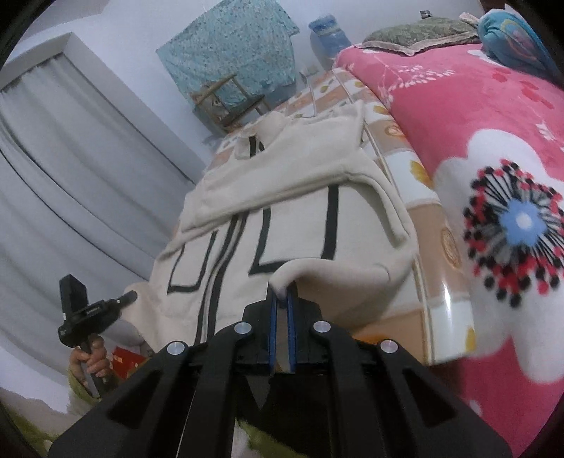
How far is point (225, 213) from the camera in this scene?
0.394m

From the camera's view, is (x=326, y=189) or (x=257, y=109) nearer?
(x=326, y=189)

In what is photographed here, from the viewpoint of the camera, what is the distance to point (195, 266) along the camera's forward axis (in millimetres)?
372

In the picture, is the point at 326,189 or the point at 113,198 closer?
the point at 326,189

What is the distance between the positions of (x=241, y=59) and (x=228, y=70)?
0.576ft

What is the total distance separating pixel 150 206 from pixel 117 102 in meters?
1.121

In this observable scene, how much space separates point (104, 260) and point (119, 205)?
0.429m

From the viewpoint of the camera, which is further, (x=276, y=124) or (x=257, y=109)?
(x=257, y=109)

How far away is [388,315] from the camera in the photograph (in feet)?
0.483

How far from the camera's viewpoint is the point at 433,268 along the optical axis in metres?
0.142

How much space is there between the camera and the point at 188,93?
1810 millimetres

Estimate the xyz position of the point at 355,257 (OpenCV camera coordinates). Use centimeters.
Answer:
(7.5, 2.4, 20.7)

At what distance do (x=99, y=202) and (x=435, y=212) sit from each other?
5.716ft

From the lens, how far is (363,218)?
0.738ft

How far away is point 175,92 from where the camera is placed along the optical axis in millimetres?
1719

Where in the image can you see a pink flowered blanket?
(494, 175)

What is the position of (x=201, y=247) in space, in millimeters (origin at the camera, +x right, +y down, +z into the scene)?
(-150, 28, 398)

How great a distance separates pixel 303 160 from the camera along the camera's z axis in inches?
13.20
